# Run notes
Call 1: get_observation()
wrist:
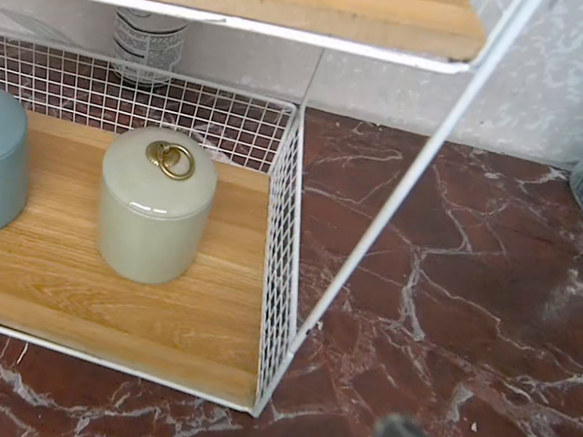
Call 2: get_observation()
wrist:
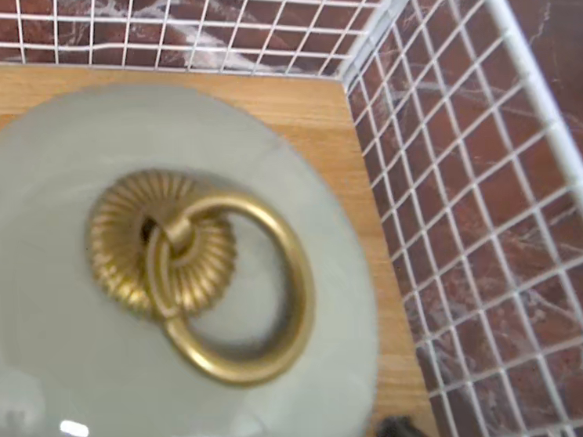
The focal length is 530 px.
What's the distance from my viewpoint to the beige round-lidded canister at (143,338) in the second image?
approx. 7.2 centimetres

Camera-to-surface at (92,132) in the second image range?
approx. 8.3 centimetres

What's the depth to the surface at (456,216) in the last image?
approx. 23.1 centimetres

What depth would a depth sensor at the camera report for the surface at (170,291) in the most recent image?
approx. 7.2 centimetres

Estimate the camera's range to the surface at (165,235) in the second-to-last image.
approx. 33.1 centimetres

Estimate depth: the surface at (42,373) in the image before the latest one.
approx. 32.3 centimetres

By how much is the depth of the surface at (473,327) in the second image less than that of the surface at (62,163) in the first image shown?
19.8 centimetres

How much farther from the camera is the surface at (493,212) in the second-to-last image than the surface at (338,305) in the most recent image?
47.3 centimetres

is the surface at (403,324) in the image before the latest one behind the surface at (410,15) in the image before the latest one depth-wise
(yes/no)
yes

